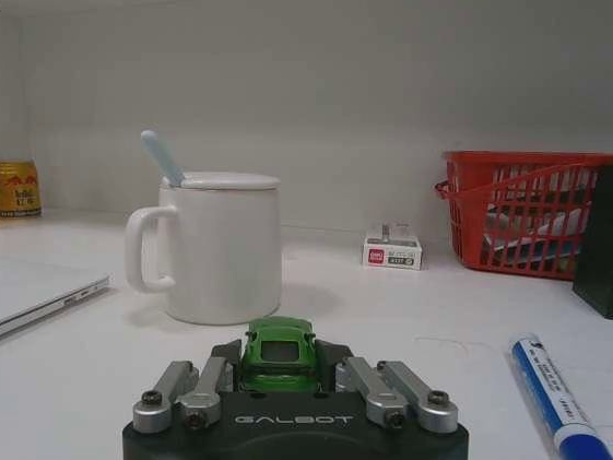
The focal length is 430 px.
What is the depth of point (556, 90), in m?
0.50
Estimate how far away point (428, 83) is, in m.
0.54
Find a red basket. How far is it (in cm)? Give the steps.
Position in the image: (519, 204)
Edges: (519, 273), (524, 153)
Span in the image = √((524 - 519)² + (273 - 153)²) = 120 px
Physical span ≈ 11.4 cm
Depth = focal length · physical span / span in the image = 430 · 11.4 / 120 = 40.9 cm
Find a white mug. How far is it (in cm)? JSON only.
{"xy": [217, 228], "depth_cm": 26.6}
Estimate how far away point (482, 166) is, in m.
0.40
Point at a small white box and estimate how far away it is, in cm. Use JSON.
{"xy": [386, 250], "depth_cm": 43.6}
